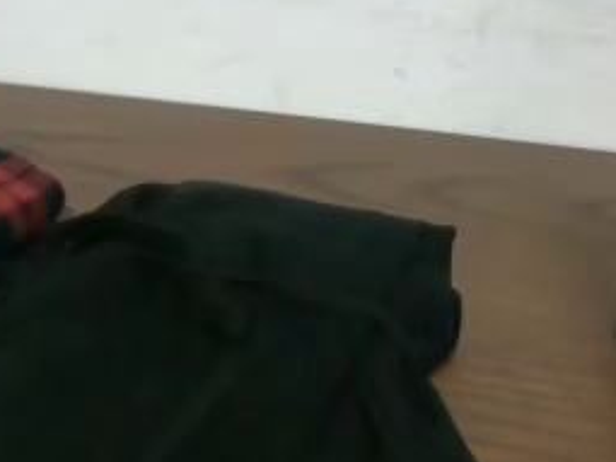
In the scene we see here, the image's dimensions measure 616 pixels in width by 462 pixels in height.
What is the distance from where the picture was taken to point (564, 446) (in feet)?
1.072

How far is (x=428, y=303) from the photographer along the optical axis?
33.1cm

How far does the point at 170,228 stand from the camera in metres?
0.361

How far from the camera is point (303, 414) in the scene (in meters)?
0.262

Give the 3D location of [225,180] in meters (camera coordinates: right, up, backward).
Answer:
(-0.051, 0.032, -0.513)

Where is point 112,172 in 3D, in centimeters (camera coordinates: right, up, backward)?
(-12.0, 3.6, -50.9)

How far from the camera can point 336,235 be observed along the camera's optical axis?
36.4 cm

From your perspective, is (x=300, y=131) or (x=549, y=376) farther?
(x=300, y=131)

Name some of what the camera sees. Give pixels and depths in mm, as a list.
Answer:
- black garment (225,422): 257 mm

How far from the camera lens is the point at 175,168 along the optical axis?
20.53 inches

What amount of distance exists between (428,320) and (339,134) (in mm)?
279

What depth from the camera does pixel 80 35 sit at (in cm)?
60.0

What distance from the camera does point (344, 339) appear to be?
292 millimetres

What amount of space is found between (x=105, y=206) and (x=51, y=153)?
0.503ft

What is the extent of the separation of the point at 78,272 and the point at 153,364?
2.50 inches

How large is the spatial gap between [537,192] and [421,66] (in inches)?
5.10

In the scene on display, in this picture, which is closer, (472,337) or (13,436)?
(13,436)

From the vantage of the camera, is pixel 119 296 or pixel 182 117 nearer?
pixel 119 296
